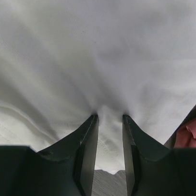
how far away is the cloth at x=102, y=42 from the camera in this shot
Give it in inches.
4.4

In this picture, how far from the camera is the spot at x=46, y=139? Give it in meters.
0.146

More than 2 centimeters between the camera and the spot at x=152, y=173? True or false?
True

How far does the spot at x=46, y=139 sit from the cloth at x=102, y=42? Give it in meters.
0.084

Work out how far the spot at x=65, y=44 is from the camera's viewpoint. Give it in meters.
0.107

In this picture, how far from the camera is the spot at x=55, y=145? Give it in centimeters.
8.5

